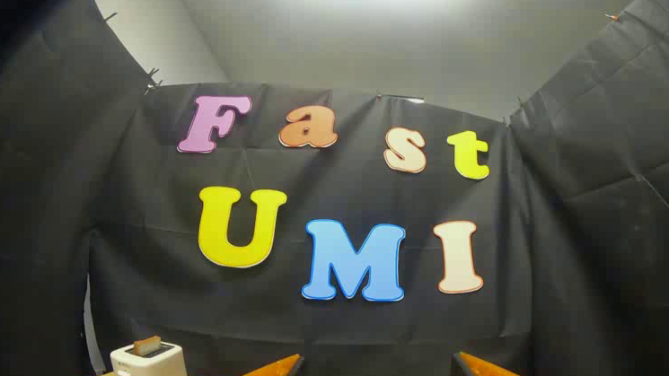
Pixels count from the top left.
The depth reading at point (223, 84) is 1.36 m.
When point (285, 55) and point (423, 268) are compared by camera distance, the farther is point (285, 55).
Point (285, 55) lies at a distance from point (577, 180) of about 2.50 m.
